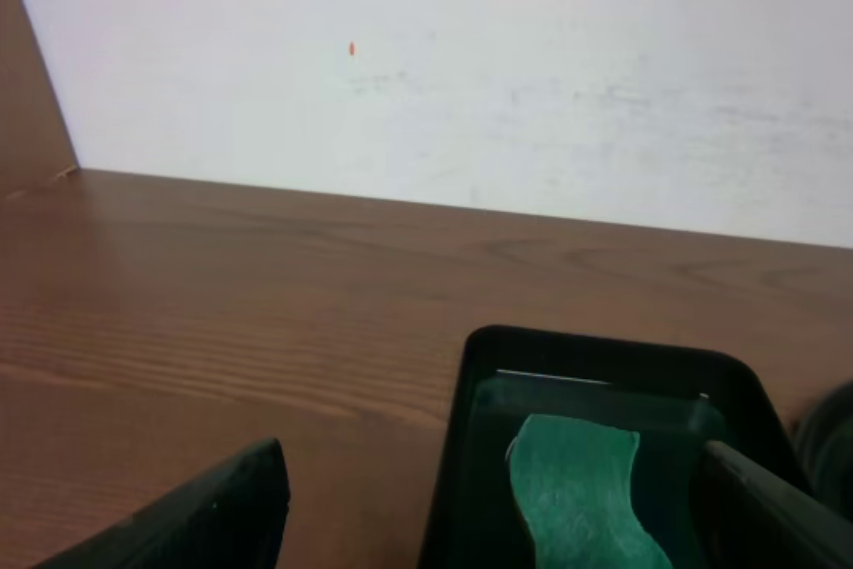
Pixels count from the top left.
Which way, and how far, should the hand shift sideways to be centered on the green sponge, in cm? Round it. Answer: Right by 4 centimetres.
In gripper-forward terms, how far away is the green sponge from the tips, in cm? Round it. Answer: 13 centimetres.
